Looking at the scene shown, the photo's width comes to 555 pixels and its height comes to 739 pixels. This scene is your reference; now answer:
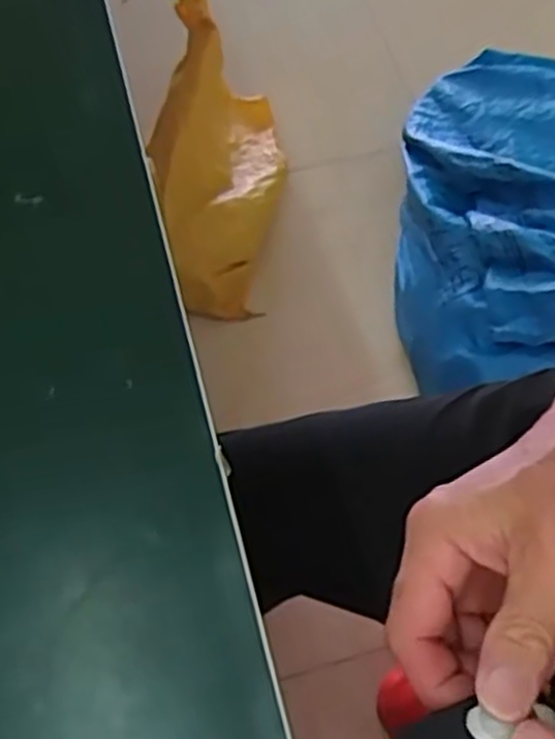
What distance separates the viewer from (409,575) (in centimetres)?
30.3

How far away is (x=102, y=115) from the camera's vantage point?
0.449 meters

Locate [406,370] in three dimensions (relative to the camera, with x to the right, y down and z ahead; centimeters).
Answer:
(20.0, 0.0, 122.4)

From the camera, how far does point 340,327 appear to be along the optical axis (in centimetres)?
124.8

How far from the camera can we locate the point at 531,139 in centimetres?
118.3

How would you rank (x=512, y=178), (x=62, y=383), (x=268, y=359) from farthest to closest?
(x=268, y=359)
(x=512, y=178)
(x=62, y=383)

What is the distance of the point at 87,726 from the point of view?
0.955ft

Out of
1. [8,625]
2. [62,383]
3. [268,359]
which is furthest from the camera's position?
[268,359]

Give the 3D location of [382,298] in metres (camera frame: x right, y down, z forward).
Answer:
(0.171, -0.116, 1.276)

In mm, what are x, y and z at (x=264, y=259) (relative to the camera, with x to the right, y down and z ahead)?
(-19, -170, 1228)

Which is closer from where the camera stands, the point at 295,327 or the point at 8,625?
the point at 8,625

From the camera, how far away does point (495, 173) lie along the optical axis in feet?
3.613

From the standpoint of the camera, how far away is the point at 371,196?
52.98 inches

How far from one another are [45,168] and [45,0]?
134 millimetres

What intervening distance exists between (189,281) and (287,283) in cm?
16.3

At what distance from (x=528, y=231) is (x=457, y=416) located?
0.549 metres

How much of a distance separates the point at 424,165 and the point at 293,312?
1.001 feet

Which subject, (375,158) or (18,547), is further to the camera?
(375,158)

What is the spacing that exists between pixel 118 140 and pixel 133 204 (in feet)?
0.152

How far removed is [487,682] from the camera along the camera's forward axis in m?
0.281

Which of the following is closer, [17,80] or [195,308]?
[17,80]

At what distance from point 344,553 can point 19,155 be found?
1.273 feet

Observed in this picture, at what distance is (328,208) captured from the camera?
1.315 metres
